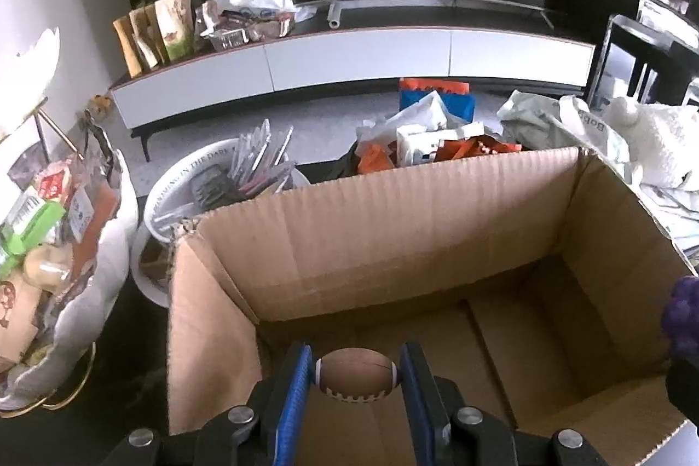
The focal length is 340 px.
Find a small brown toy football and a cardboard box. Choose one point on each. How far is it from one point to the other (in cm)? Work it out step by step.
Small brown toy football: at (346, 374), depth ≈ 10.9 cm
Cardboard box: at (531, 275), depth ≈ 25.4 cm
Gap in the image plane ≈ 15.3 cm
Depth gap = 25.4 - 10.9 = 14.5 cm
Distance = sqrt(gap in the image plane^2 + depth gap^2) = sqrt(15.3^2 + 14.5^2) = 21.1 cm
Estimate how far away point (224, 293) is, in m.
0.161
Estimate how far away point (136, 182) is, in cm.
115.6
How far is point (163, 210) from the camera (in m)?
0.289
